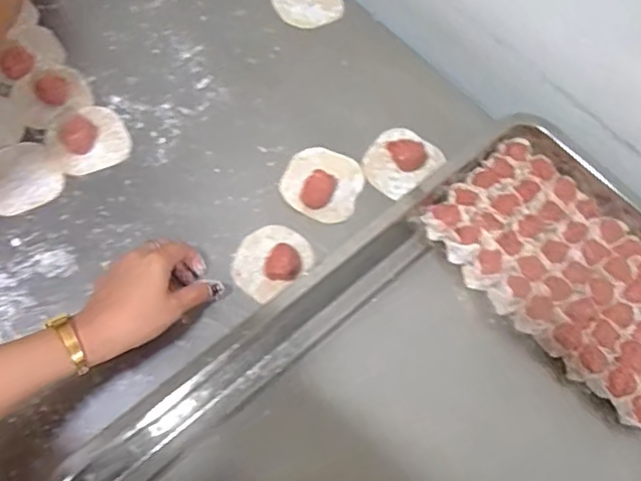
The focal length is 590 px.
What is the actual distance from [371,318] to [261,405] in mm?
130

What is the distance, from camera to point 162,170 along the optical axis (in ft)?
2.021

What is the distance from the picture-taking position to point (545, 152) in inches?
24.89

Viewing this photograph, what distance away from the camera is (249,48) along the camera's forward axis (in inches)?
26.88

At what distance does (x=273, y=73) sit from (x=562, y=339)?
0.411 metres

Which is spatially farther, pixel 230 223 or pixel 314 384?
pixel 230 223

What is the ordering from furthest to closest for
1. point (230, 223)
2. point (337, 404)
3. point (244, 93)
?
point (244, 93)
point (230, 223)
point (337, 404)

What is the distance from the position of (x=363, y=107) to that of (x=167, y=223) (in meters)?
0.252

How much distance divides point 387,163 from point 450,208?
8.8 cm

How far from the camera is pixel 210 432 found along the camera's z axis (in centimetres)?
52.1

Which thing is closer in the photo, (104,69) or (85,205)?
(85,205)

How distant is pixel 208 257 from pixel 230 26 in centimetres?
29.7

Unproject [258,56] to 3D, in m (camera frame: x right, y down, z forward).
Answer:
(-0.074, -0.217, 0.682)

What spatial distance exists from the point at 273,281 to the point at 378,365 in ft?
0.415

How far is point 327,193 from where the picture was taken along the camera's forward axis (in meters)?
0.606

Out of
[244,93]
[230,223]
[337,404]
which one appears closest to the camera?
[337,404]

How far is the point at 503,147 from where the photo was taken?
0.626 m

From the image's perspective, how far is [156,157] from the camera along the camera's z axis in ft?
2.035

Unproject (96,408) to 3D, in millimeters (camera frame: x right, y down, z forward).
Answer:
(-197, 145, 519)

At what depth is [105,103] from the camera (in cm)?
63.9

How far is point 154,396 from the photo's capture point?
18.89 inches

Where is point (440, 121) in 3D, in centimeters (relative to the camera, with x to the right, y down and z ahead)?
(14.0, -14.2, 70.1)

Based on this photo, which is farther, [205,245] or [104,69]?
[104,69]
